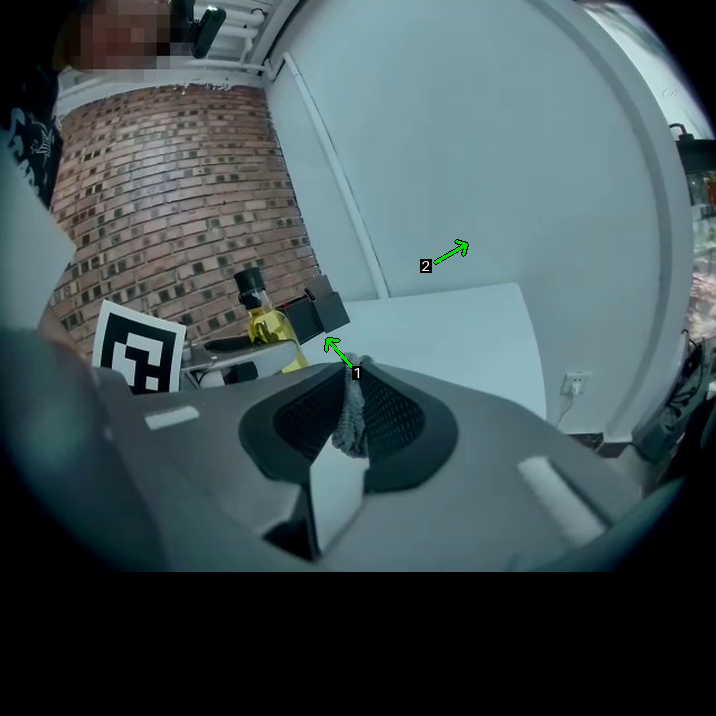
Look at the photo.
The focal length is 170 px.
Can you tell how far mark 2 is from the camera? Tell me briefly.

Judging by eye, mark 2 is 394 mm from the camera.

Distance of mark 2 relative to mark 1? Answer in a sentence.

The direct distance between mark 1 and mark 2 works out to 442 mm.

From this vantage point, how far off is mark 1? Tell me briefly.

The camera's distance to mark 1 comes out to 422 mm.

